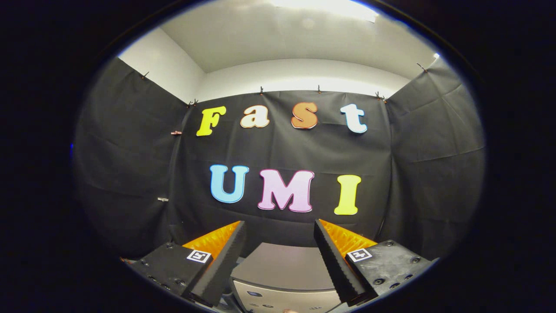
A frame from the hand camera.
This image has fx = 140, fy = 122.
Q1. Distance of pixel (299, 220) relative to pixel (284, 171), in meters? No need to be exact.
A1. 0.37 meters

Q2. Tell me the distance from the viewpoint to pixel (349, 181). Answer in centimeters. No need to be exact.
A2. 82 centimeters

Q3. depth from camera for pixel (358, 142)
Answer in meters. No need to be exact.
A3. 0.87 meters

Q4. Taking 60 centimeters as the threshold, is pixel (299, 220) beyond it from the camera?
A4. yep

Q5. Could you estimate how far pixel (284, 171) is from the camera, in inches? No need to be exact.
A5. 36 inches

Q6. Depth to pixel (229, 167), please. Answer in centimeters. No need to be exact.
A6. 100 centimeters

